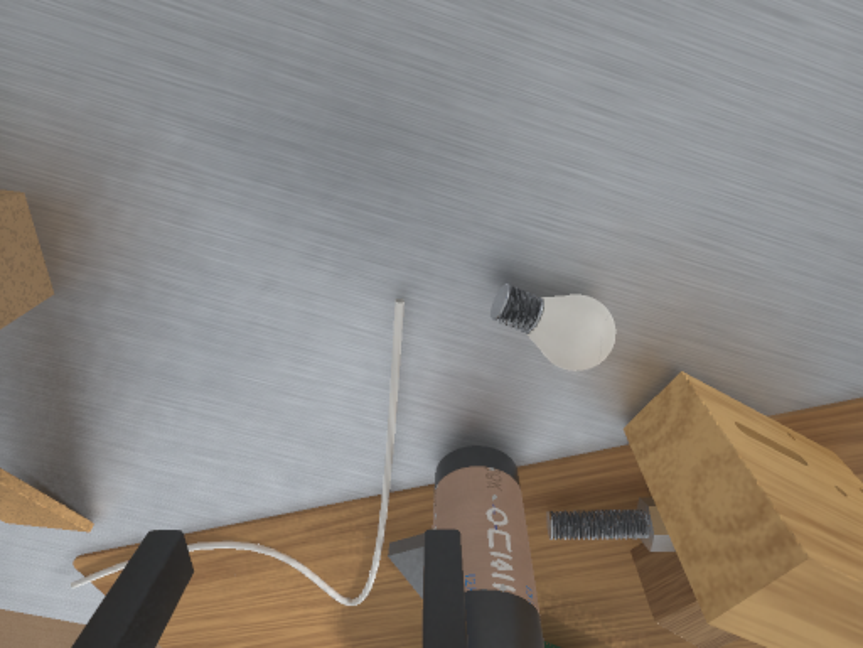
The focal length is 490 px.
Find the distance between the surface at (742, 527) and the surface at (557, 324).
Around 9.7 cm

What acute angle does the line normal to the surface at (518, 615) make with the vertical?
Around 90 degrees

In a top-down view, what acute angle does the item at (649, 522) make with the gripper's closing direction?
Around 4 degrees

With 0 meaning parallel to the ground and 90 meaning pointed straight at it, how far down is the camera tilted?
Around 60 degrees

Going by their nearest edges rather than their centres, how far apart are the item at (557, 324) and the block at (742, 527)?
Around 4.8 cm

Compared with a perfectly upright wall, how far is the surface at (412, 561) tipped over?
Around 90 degrees

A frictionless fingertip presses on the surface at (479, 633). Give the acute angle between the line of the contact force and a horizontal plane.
Around 21 degrees

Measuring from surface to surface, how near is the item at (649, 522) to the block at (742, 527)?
Around 2.3 cm

